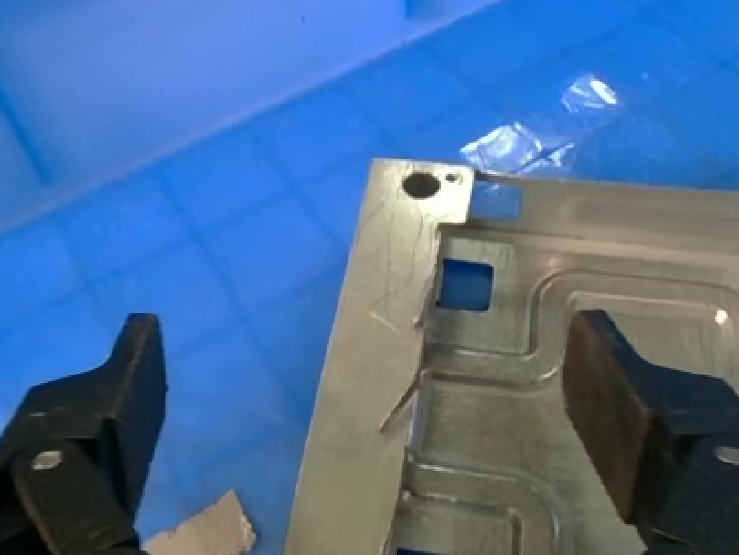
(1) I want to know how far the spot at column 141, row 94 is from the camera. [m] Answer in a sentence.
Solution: In this image, the depth of the spot at column 141, row 94 is roughly 0.324 m.
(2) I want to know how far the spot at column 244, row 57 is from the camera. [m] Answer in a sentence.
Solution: In this image, the depth of the spot at column 244, row 57 is roughly 0.338 m.
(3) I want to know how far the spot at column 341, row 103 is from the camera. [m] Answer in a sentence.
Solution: In this image, the depth of the spot at column 341, row 103 is roughly 0.359 m.
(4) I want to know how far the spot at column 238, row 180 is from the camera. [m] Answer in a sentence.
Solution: In this image, the depth of the spot at column 238, row 180 is roughly 0.336 m.
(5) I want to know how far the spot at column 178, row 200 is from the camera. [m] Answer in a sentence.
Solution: In this image, the depth of the spot at column 178, row 200 is roughly 0.332 m.
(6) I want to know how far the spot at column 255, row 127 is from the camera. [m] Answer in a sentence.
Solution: In this image, the depth of the spot at column 255, row 127 is roughly 0.356 m.
